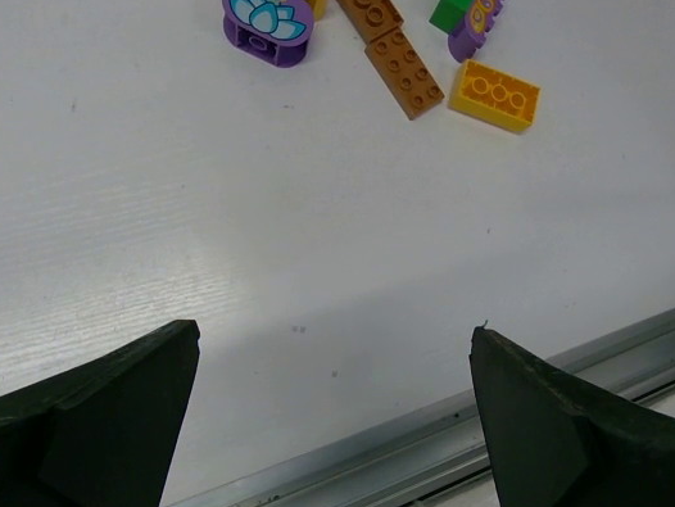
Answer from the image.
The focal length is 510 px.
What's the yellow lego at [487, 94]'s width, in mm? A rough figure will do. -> 38
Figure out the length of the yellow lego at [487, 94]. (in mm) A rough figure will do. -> 68
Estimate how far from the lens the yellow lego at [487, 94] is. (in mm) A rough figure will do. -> 383
